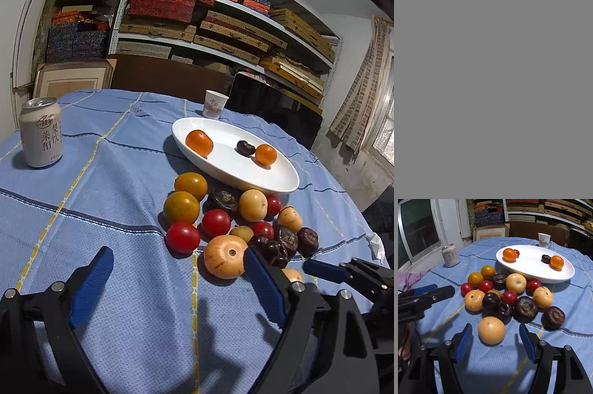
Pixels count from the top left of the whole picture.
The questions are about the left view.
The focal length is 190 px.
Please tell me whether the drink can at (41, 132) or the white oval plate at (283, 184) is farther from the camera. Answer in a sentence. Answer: That would be the white oval plate.
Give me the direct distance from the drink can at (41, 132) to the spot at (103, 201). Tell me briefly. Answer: Approximately 4.9 inches.
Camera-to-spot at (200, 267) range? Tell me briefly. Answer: About 6.5 inches.
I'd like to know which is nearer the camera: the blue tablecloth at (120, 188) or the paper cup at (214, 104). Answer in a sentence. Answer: The blue tablecloth is closest.
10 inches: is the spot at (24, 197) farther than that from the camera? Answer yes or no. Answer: no
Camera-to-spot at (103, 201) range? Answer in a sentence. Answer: It's roughly 7.4 inches from the lens.
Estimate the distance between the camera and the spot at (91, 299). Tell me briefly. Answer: Somewhere near 2.8 inches.
